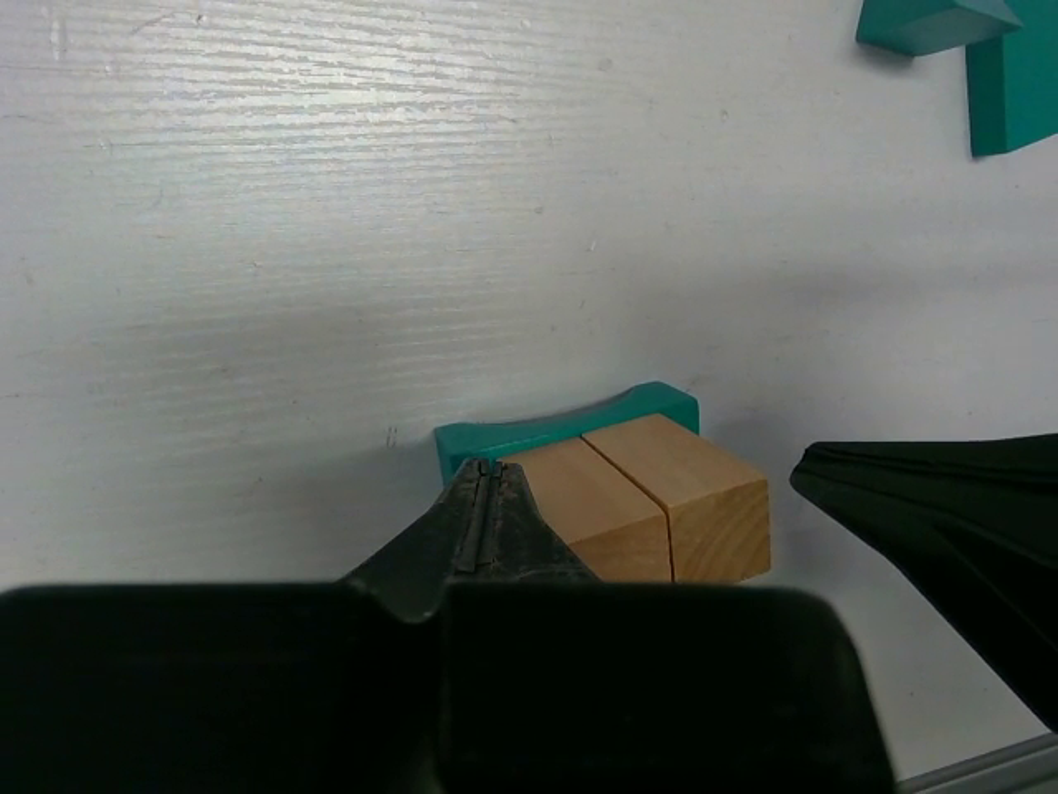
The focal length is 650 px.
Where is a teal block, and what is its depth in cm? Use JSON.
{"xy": [465, 439], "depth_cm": 18.2}
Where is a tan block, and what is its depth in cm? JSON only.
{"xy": [711, 495], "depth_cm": 13.7}
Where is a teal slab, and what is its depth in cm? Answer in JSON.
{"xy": [1012, 70], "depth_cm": 20.6}
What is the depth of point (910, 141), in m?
0.215
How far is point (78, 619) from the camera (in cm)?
3.3
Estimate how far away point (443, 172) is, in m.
0.175
